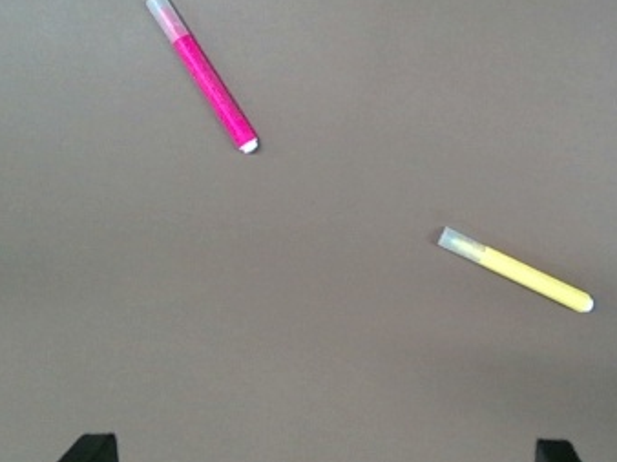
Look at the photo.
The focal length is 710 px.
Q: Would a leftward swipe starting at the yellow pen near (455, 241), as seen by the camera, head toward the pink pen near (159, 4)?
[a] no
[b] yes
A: [b]
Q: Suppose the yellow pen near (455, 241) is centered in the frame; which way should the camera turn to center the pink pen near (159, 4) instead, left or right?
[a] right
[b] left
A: [b]
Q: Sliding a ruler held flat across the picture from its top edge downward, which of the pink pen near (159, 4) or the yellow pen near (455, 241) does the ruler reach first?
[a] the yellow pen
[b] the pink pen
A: [b]
